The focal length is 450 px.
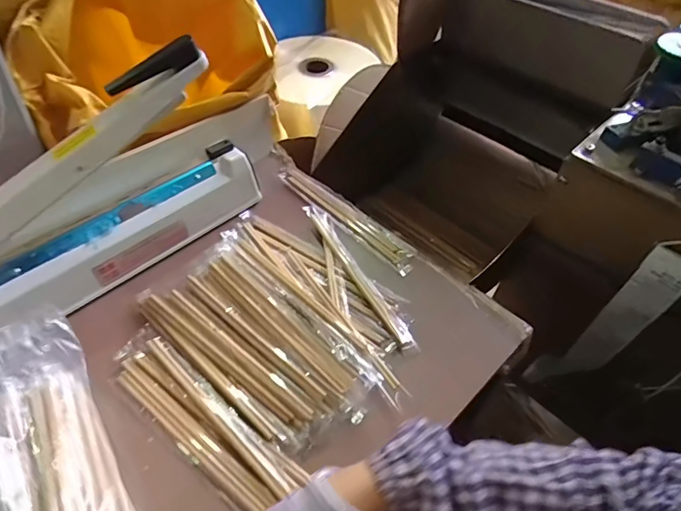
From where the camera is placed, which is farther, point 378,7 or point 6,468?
point 378,7

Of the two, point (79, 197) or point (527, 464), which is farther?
point (79, 197)

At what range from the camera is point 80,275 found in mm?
532

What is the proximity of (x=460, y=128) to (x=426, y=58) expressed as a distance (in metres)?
0.159

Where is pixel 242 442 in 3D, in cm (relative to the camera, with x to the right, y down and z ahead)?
(-9.9, 18.7, 44.5)

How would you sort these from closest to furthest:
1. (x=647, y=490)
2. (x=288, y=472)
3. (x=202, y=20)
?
(x=647, y=490)
(x=288, y=472)
(x=202, y=20)

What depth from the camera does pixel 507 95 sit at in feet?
2.473

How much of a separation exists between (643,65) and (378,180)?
19.93 inches

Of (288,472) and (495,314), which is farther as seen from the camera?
(495,314)

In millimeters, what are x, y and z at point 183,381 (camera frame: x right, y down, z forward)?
(-172, 138, 487)

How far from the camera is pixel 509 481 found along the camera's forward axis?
0.297 metres

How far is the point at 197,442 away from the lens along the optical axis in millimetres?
448

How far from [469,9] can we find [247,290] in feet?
1.819

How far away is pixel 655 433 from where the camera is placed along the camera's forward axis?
0.719 m

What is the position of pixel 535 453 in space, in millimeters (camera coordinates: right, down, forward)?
(137, 140, 322)

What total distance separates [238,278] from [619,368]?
582mm

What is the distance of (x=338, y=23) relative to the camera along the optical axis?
1487 mm

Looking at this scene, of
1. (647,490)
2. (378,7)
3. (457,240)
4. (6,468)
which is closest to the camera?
(647,490)

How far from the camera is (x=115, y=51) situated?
843 millimetres

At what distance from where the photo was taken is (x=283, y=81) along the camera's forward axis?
1.296 meters

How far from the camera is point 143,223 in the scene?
0.573 metres

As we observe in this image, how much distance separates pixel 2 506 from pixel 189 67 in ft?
1.491

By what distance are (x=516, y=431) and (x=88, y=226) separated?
90.7 cm
